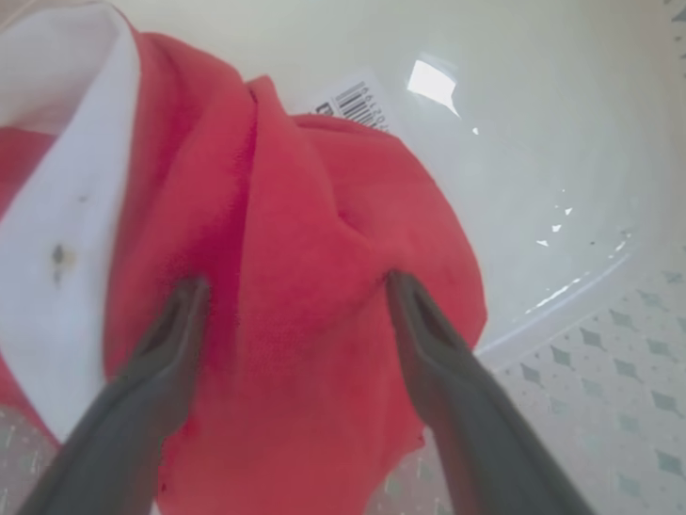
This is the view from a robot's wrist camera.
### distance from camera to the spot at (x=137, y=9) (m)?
0.159 meters

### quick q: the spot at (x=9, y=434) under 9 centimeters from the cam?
no

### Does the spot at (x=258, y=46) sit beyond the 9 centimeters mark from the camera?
yes

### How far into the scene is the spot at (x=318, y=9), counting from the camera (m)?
0.170 meters

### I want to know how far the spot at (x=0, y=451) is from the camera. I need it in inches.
6.3 inches

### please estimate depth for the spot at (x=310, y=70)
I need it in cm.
17.8 centimeters

